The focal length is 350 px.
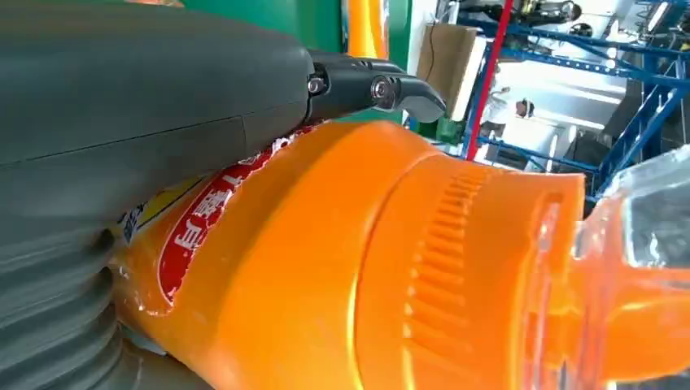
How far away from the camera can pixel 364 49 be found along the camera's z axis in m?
0.542
